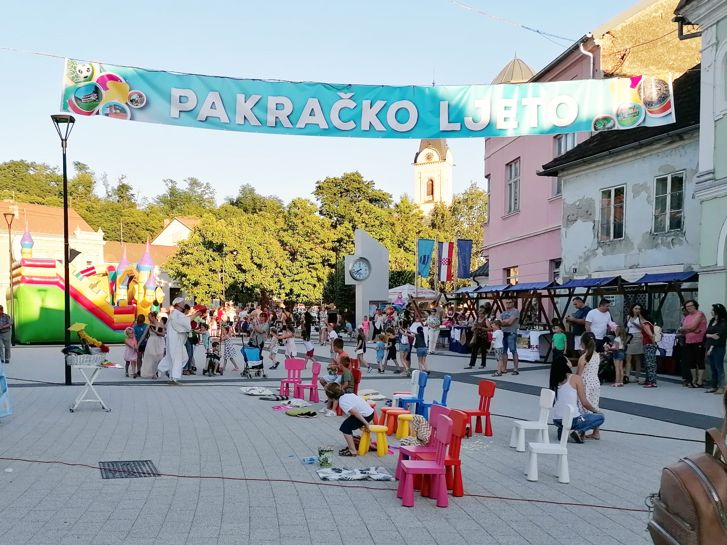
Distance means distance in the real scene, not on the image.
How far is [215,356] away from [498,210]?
15861 millimetres

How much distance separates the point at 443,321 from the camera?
1171 inches

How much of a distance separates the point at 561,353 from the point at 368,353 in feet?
51.4

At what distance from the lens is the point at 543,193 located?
23824mm

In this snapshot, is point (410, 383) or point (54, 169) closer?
point (410, 383)

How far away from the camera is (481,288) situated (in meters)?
23.9

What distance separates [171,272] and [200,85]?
42342 mm

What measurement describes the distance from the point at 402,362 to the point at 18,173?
7131cm

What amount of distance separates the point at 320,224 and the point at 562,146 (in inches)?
1101

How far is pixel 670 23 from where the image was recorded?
71.2ft

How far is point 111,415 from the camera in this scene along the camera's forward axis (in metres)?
9.89

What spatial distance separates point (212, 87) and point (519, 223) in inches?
756

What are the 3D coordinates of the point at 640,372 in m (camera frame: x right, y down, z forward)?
(6.82, 2.48, 15.56)

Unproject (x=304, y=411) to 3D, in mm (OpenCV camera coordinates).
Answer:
(-957, 2268, 10264)

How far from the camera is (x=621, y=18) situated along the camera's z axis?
21.0 m

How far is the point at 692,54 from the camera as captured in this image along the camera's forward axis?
2163cm

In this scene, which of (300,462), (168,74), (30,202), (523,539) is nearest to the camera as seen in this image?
(523,539)

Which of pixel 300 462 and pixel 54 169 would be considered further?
pixel 54 169

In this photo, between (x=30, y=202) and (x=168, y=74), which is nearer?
(x=168, y=74)

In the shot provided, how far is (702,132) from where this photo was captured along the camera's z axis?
14.3 m

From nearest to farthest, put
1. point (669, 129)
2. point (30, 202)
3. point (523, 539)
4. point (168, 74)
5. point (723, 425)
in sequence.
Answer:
1. point (723, 425)
2. point (523, 539)
3. point (168, 74)
4. point (669, 129)
5. point (30, 202)

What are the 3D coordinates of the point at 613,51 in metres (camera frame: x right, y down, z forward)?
(8.28, -7.31, 20.87)

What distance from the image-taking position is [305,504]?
18.3 feet
